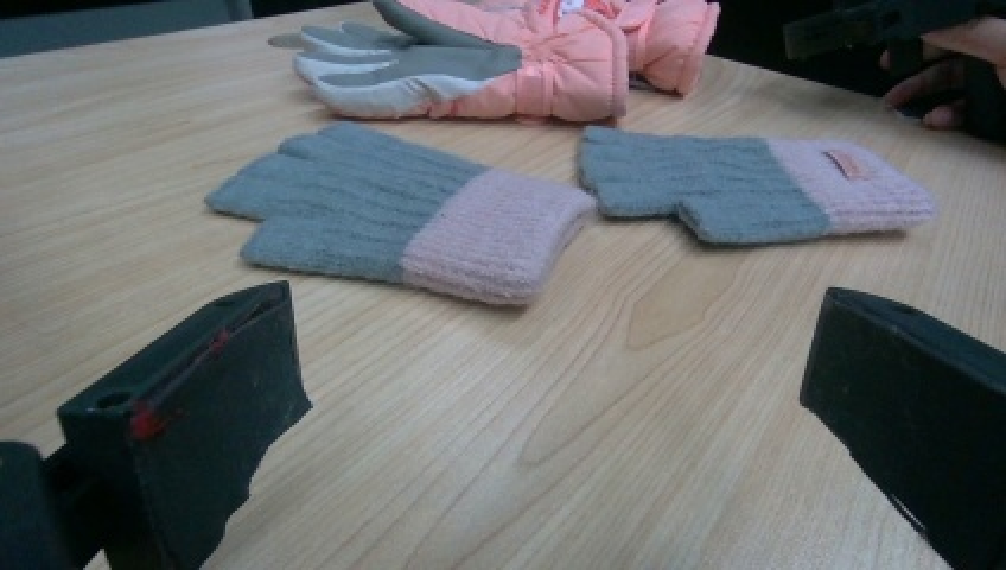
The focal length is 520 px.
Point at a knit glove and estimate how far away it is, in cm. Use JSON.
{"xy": [755, 191], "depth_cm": 24.8}
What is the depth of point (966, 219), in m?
0.257
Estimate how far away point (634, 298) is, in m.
0.197
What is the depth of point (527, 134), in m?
0.307
